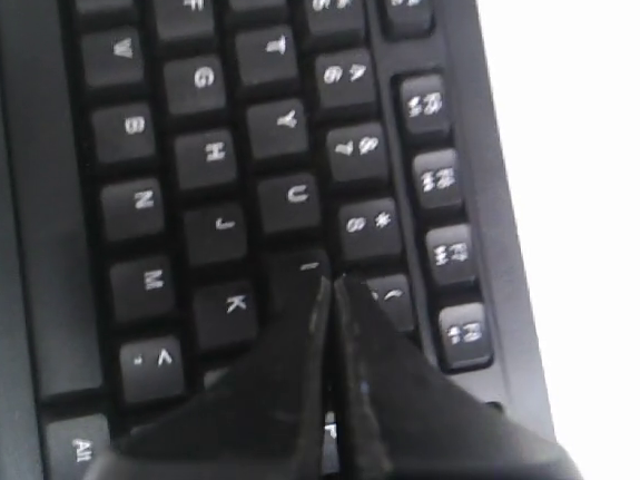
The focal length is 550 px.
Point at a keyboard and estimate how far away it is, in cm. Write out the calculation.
Pixel: (259, 131)
Endpoints: (17, 217), (501, 166)
Apparent size = √((501 − 17)² + (217 − 166)²) = 487 px
Real size ≈ 12.1 cm
Distance from the camera = focal length × real size / apparent size = 550 × 12.1 / 487 = 13.7 cm
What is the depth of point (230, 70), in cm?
13.9
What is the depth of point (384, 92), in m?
0.141
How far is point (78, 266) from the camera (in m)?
0.133
